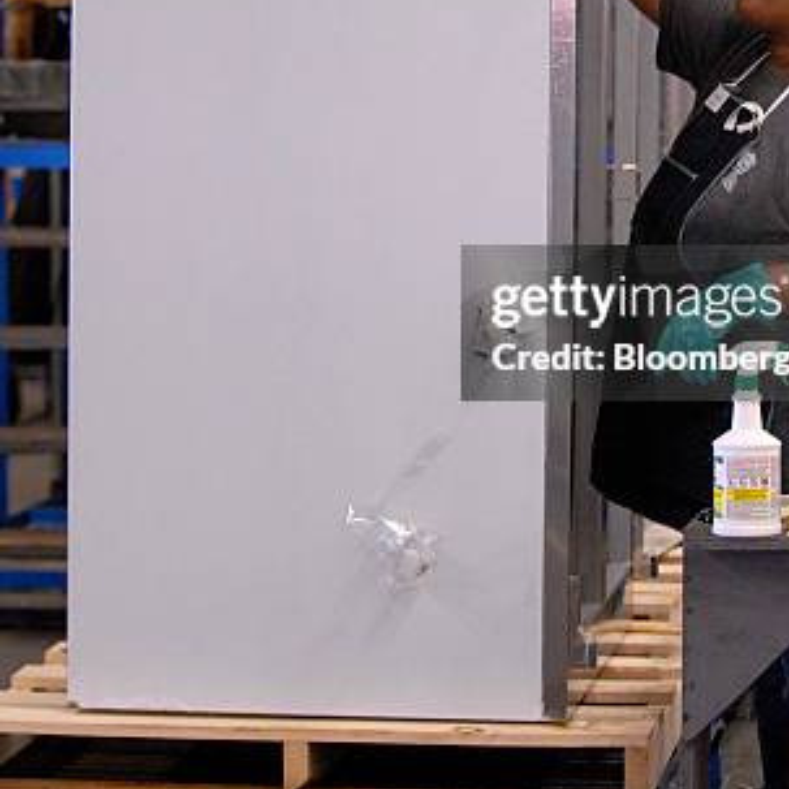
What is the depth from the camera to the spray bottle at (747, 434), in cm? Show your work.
Edges: (749, 344), (749, 538)
Actual size across the view ≈ 31.5 cm
Size in pixels = 538 − 344 = 194 px
Focal length ≈ 2650 px
Depth = focal length × actual size ÷ size in pixels = 2650 × 31.5 ÷ 194 = 430.3 cm
